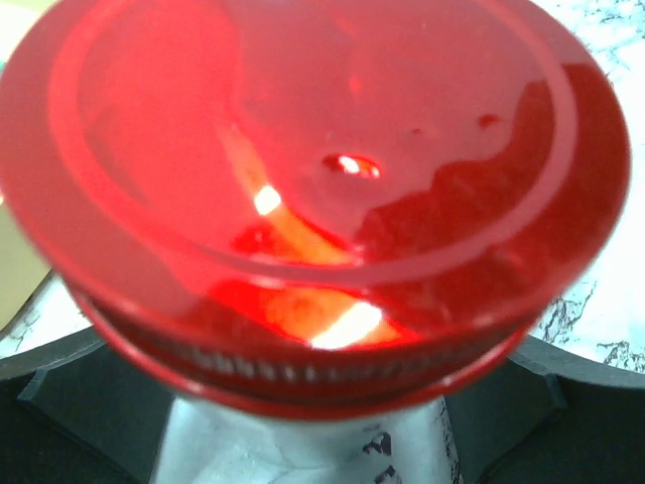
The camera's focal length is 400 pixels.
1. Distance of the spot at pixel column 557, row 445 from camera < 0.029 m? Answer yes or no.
No.
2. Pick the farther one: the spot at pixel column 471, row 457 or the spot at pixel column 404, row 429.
The spot at pixel column 404, row 429.
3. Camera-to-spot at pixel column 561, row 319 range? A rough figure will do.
0.16 m.
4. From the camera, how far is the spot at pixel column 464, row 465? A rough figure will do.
0.11 m.
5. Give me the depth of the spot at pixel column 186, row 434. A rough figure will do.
0.13 m.
